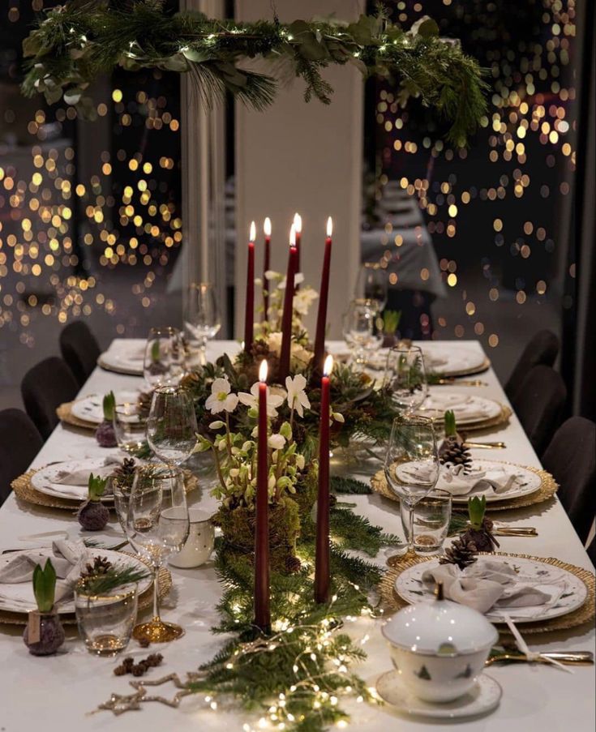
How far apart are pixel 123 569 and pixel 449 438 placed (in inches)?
36.8

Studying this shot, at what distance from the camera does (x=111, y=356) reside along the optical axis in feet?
11.1

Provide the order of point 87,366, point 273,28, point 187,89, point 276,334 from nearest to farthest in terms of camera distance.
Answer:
point 273,28, point 276,334, point 87,366, point 187,89

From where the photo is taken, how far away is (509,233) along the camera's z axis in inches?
190

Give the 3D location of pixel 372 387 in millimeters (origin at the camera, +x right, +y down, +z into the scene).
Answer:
(152, 45, 2303)

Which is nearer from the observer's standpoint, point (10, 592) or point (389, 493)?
point (10, 592)

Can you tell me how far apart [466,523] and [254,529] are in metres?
0.43

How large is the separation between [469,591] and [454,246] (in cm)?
347

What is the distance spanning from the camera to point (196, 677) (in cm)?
137

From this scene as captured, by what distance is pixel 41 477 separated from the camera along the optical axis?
2107 millimetres

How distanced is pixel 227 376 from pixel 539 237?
9.52 feet

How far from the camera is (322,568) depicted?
1.47 m

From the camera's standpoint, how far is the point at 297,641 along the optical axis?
4.54ft

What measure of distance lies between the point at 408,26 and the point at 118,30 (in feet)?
10.3

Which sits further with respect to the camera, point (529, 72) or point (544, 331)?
point (529, 72)

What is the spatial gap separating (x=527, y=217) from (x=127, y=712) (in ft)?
12.5

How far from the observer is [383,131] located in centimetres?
474

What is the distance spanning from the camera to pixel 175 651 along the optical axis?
4.77 feet

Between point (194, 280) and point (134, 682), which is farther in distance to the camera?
point (194, 280)

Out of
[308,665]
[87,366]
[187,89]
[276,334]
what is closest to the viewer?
[308,665]

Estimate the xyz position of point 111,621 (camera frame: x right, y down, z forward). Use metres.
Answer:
(-0.23, 0.32, 1.42)

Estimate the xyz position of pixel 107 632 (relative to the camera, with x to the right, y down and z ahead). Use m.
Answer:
(-0.24, 0.34, 1.43)

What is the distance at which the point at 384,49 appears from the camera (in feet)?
6.10
